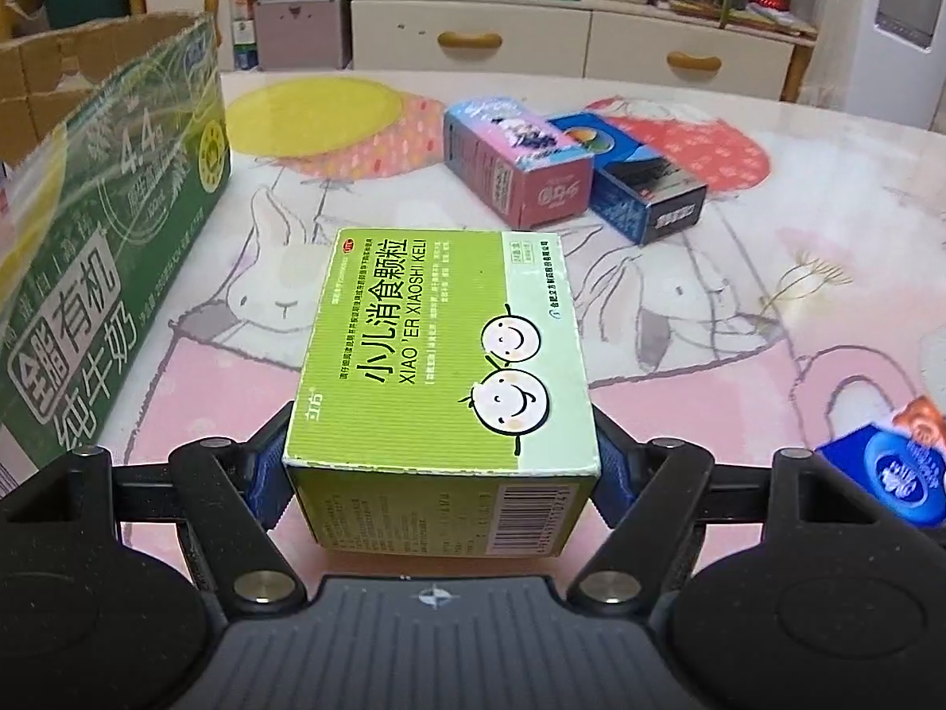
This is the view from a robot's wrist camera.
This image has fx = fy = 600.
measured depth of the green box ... 5.0 inches
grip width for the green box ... 2.4 inches
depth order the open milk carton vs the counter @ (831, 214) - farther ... the counter
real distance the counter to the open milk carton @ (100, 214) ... 15.1 inches
